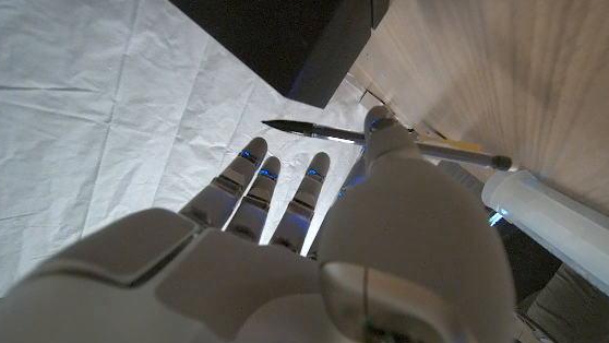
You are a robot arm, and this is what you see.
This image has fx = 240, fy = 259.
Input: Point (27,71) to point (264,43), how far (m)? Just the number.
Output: 0.48
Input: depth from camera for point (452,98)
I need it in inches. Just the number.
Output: 9
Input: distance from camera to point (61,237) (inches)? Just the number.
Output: 22
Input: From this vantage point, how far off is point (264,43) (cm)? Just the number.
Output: 11
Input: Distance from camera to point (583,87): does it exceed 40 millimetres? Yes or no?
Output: Yes
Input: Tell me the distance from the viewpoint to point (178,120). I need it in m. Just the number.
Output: 0.54
